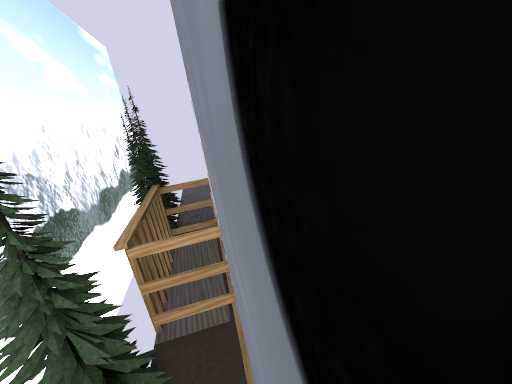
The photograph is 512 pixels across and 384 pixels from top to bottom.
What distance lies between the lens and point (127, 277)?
370.9 cm

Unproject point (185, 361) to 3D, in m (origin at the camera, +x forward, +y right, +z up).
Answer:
(1.969, -0.583, -1.403)

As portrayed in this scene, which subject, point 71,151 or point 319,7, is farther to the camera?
point 71,151

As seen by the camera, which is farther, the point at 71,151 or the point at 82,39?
the point at 82,39

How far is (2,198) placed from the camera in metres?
1.165

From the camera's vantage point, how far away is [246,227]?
0.091ft

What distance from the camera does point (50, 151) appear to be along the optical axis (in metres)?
2.515

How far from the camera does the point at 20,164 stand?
2.068 meters

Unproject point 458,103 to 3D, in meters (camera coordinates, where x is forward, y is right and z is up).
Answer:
(0.096, 0.082, 0.036)

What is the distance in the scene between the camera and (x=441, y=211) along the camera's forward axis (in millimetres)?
113

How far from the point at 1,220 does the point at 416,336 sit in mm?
1709

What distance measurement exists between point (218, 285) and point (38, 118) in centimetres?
259.6

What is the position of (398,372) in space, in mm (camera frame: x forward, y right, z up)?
(174, 104, -132)

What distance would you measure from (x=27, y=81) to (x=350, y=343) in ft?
11.365

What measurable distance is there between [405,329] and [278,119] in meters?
0.249

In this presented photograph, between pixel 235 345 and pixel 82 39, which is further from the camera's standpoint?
pixel 82 39

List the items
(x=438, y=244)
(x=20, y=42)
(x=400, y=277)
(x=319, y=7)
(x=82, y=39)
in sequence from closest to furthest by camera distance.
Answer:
(x=438, y=244), (x=400, y=277), (x=319, y=7), (x=20, y=42), (x=82, y=39)

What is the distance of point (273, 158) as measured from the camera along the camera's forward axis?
0.369 m

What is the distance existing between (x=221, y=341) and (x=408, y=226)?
7.810 feet

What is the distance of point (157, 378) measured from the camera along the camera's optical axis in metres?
1.755

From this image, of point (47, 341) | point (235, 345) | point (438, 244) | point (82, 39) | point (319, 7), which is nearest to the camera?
point (438, 244)

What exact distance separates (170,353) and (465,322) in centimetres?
250.2

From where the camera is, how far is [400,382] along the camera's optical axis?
0.572ft
